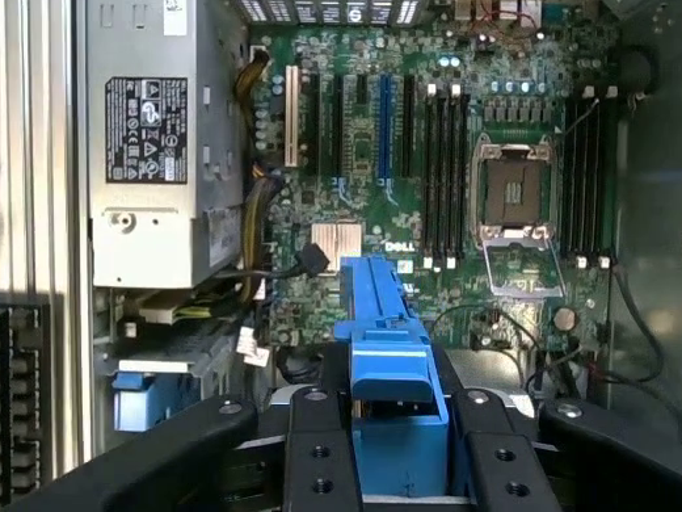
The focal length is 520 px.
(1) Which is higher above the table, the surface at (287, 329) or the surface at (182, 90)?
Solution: The surface at (182, 90)
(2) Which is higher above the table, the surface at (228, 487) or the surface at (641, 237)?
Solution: The surface at (228, 487)
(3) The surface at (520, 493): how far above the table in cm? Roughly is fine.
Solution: About 40 cm
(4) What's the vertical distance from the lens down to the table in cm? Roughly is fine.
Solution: About 48 cm
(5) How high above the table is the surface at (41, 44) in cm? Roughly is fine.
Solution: About 0 cm
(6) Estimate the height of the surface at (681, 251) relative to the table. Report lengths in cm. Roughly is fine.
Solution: About 10 cm
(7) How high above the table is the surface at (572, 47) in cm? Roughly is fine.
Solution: About 0 cm
